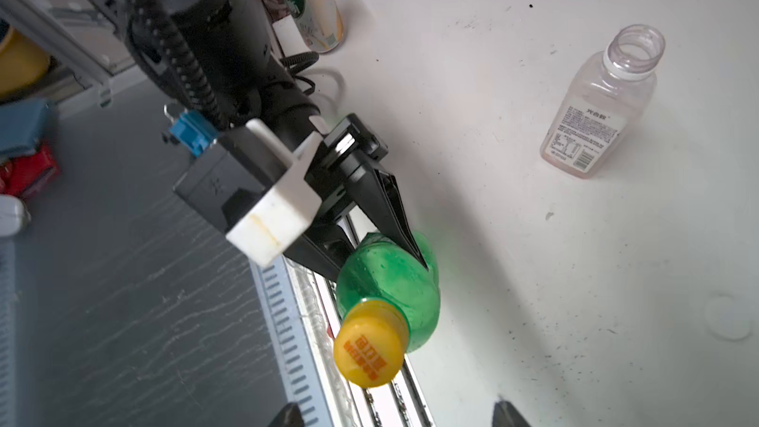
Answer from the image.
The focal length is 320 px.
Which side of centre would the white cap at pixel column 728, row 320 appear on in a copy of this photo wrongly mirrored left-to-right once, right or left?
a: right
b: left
b: left
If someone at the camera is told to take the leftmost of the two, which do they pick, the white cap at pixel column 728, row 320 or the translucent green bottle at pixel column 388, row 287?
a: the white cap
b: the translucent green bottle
b: the translucent green bottle
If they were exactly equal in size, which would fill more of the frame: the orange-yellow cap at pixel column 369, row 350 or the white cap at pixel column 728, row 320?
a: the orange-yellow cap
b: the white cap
a: the orange-yellow cap
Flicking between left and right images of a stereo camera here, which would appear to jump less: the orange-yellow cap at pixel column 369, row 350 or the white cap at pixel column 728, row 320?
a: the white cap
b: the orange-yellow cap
a: the white cap
